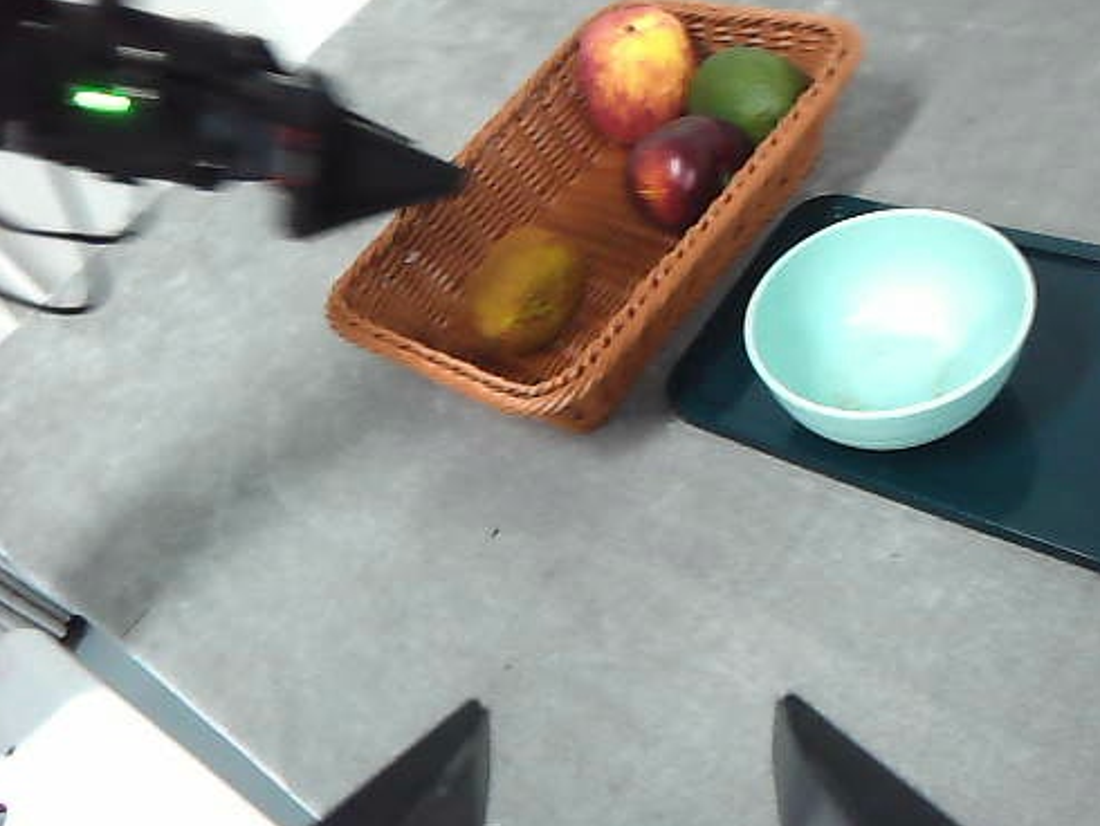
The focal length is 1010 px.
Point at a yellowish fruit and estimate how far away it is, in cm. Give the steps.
Position in the image: (526, 283)
Edge pixels: (480, 345), (565, 241)
Size in the image = sqrt((565 - 480)^2 + (345 - 241)^2) = 134 px
Real size ≈ 7.2 cm
Distance from the camera = focal length * real size / size in the image = 1010 * 7.2 / 134 = 54.3 cm
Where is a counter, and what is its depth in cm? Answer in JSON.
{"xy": [631, 560], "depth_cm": 47.3}
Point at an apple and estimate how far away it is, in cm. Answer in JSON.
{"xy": [636, 68], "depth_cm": 57.5}
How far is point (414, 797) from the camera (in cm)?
9.6
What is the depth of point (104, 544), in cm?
59.2
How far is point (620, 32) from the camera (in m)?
0.58
